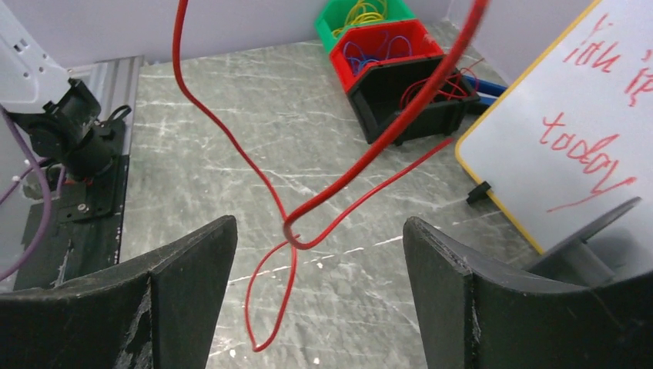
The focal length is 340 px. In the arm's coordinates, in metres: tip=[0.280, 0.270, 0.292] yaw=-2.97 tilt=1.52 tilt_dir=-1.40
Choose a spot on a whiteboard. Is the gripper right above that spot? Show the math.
Whiteboard: at (556, 145)
Going straight down, the gripper lands at: (324, 350)
Error right in the picture ≈ 0.289 m
Error up in the picture ≈ 0.215 m
Picture right, in the arm's axes = (cos(yaw), sin(yaw)) = (cos(-2.97), sin(-2.97)) = (-0.985, -0.171)
Picture up, in the arm's axes = (-sin(yaw), cos(yaw)) = (0.171, -0.985)
Move = error right · picture right + error up · picture up = 0.289 · (-0.985, -0.171) + 0.215 · (0.171, -0.985) = (-0.248, -0.261) m
Target = tip + move = (0.280, 0.270) + (-0.248, -0.261) = (0.032, 0.009) m
Length of the move = √((-0.248)² + (-0.261)²) = 0.360 m
Lined up (within 0.02 m)? 0.360 ≥ 0.02, so no
